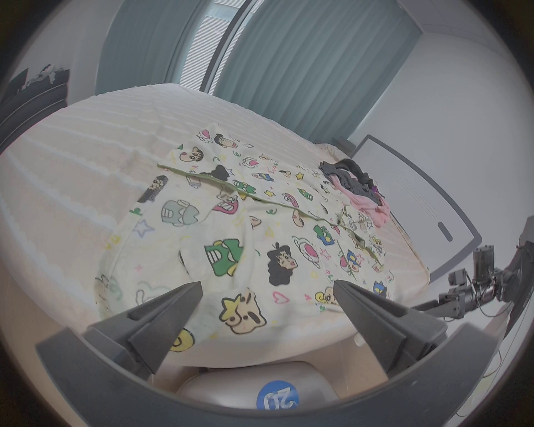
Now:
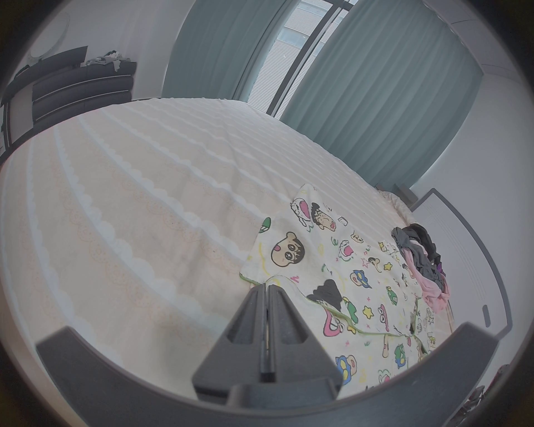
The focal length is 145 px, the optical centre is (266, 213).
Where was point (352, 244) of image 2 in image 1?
[259, 160]
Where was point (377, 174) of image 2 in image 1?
[313, 130]
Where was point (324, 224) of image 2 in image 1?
[227, 145]
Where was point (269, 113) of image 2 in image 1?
[201, 89]
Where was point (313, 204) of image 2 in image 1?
[217, 134]
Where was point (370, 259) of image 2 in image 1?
[280, 171]
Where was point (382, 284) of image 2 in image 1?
[291, 185]
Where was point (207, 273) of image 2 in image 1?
[138, 166]
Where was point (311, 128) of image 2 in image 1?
[244, 97]
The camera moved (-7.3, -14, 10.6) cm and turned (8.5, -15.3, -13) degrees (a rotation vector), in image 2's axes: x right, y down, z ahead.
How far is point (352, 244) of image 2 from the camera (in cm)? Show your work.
Match in image 1: (259, 160)
Lens distortion: too large to triangulate
Depth ≈ 27.2 cm
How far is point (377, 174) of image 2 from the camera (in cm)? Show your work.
Match in image 1: (313, 130)
Lens distortion: too large to triangulate
Depth ≈ 133.6 cm
